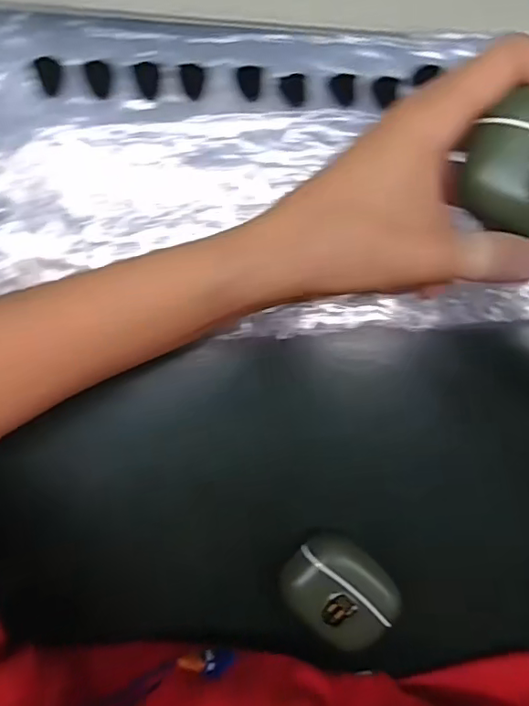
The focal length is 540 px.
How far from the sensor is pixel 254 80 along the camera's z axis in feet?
0.879

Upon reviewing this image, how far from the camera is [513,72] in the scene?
0.608 ft

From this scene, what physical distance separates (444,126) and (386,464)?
0.388 metres

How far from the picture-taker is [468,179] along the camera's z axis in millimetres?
194

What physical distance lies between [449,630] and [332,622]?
0.272m

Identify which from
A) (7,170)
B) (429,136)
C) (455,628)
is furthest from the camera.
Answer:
(455,628)

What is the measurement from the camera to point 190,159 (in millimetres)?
266

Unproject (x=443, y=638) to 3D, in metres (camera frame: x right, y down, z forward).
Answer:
(0.162, 0.258, 0.466)

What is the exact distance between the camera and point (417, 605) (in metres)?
0.487

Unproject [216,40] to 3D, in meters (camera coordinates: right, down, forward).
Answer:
(-0.022, -0.145, 0.269)

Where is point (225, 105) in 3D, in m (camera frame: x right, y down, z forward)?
(-0.018, -0.115, 0.268)

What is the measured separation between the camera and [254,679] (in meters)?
0.233

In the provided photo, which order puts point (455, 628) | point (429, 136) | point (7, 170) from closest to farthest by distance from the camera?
point (429, 136)
point (7, 170)
point (455, 628)

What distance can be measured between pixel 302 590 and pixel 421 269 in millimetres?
170

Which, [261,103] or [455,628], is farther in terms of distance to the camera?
[455,628]

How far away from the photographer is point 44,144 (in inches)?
10.22

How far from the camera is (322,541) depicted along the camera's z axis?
0.271 m

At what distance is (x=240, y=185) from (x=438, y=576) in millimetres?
398

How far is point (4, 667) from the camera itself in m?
0.195

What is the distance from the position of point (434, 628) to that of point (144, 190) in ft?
1.452

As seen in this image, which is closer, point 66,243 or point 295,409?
point 66,243

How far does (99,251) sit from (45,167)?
0.142 ft

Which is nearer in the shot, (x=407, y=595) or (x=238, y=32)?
(x=238, y=32)
